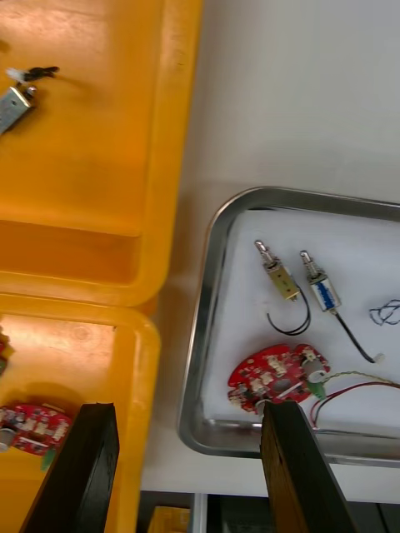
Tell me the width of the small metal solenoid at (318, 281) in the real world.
1.5 centimetres.

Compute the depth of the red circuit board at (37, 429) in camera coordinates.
30.8 centimetres.

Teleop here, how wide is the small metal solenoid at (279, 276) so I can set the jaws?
1.3 centimetres.

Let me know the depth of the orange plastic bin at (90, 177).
22.8 centimetres.

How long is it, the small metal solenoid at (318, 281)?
5.5 centimetres.

